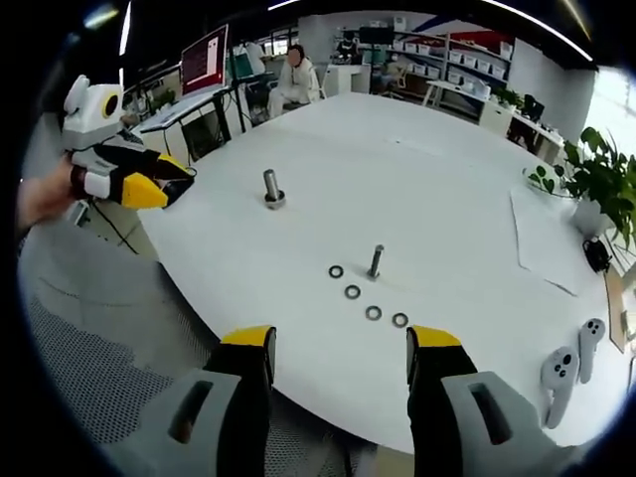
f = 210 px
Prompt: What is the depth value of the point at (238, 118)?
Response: 1.932 m

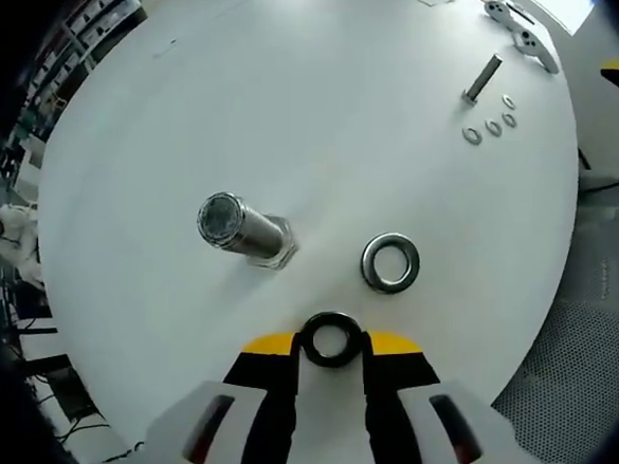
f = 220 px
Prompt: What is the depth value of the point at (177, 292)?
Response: 0.137 m

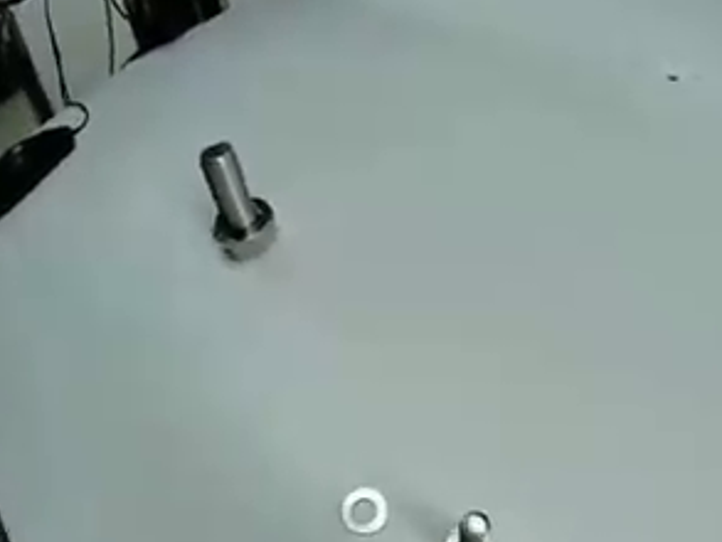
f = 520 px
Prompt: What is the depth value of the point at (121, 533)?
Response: 0.207 m

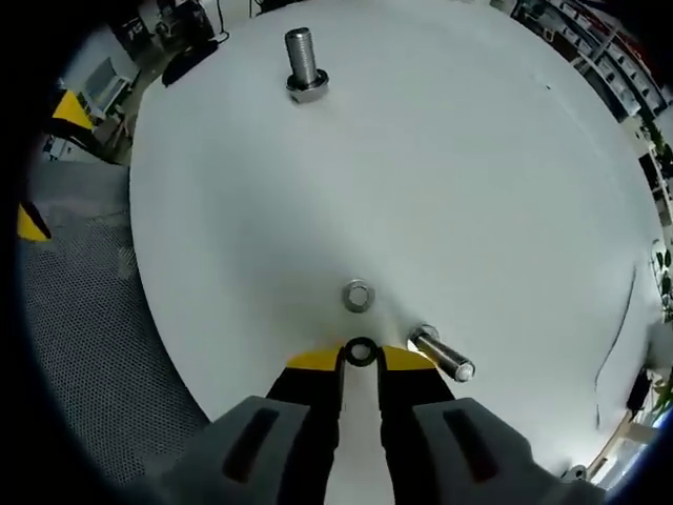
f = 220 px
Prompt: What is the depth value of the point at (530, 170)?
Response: 0.143 m

